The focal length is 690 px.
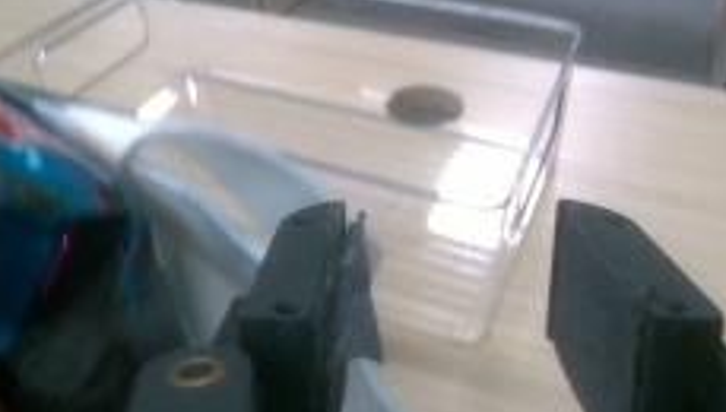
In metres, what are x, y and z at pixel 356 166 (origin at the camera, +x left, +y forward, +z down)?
(0.003, 0.394, -0.022)

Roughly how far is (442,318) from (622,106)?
21.4cm

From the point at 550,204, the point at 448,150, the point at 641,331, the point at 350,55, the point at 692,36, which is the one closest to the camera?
the point at 641,331

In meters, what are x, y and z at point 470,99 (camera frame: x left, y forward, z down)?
(-0.070, 0.442, -0.068)

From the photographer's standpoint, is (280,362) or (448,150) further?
(448,150)

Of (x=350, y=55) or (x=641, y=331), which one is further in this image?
(x=350, y=55)

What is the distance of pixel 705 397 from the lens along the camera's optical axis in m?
0.071

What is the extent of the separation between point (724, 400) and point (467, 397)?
0.723ft

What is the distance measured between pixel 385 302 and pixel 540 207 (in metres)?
0.105

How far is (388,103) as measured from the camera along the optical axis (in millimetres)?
442

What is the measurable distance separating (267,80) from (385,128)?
9.5cm

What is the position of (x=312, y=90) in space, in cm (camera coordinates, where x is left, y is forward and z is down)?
(3.3, 45.5, -7.6)

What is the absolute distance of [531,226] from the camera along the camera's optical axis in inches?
13.96

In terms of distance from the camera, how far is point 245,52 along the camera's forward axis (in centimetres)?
49.5

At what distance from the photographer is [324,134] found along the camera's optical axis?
1.372 ft

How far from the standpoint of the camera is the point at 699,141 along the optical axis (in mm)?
405

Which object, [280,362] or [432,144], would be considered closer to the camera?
[280,362]

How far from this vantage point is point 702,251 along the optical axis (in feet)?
1.098

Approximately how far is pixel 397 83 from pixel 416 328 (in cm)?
20.3

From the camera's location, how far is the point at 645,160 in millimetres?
393

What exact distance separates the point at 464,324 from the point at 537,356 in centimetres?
3.4

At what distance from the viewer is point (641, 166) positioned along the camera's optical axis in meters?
0.388

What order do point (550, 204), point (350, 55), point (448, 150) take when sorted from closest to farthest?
point (550, 204)
point (448, 150)
point (350, 55)
